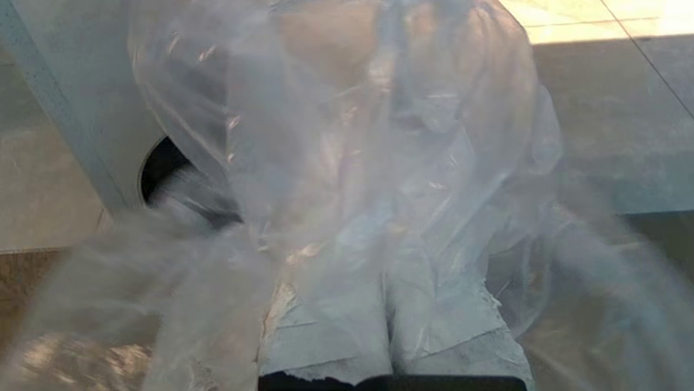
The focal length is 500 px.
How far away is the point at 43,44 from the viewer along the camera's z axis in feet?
2.023

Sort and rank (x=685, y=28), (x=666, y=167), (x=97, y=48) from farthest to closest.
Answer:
(x=685, y=28)
(x=666, y=167)
(x=97, y=48)

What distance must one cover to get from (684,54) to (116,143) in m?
1.300

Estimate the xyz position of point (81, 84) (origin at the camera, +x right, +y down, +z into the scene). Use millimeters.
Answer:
(-395, -164, 717)

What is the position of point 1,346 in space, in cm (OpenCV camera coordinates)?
(-56.0, 24.4, 79.2)

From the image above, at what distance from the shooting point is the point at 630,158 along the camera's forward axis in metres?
1.013

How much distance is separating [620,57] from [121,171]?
1156 mm

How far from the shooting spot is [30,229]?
0.940 meters

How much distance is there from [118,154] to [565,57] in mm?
1039

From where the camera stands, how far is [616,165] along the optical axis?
1001mm

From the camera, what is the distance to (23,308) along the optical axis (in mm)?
833

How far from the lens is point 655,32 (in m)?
1.291

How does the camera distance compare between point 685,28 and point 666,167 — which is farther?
point 685,28

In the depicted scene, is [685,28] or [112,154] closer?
[112,154]

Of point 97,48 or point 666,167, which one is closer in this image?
point 97,48

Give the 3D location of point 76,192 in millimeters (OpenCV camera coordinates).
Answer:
(-555, -5, 999)

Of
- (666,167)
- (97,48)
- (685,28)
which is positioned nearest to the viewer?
(97,48)

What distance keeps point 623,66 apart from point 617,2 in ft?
0.998

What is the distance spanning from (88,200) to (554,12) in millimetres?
1254

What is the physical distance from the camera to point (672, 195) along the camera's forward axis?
952mm

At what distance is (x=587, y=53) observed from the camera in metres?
1.236

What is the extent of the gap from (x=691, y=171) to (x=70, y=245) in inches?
46.76

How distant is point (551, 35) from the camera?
1.288 m
